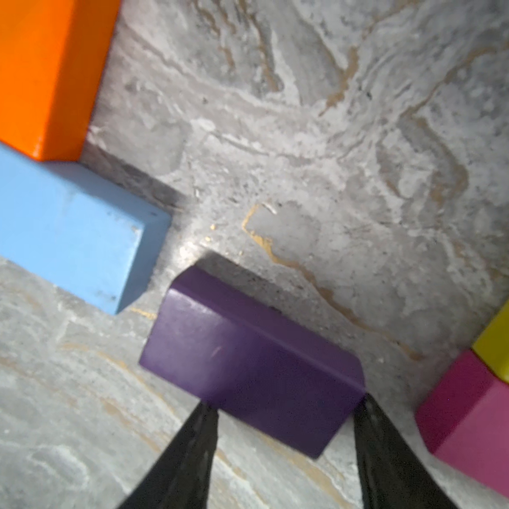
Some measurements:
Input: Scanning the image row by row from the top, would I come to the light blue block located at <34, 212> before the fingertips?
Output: Yes.
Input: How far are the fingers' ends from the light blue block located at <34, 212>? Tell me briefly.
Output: 9.3 cm from the fingertips.
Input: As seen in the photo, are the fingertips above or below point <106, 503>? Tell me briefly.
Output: The fingertips appear above point <106, 503> in the photo.
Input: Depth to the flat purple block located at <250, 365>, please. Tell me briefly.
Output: Around 8.1 cm.
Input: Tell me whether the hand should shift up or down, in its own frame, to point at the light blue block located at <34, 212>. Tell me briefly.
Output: Go up.
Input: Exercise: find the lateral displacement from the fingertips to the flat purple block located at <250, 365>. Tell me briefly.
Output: It comes to 1.2 cm to the left.
